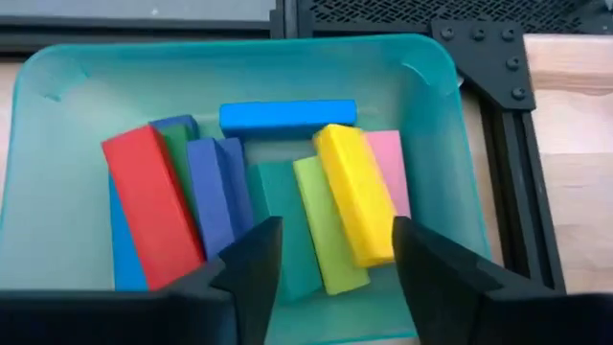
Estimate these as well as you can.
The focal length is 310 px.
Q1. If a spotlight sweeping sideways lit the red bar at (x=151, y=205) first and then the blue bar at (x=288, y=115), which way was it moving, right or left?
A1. right

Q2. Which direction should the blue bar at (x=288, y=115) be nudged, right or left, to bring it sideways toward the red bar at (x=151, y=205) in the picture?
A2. left

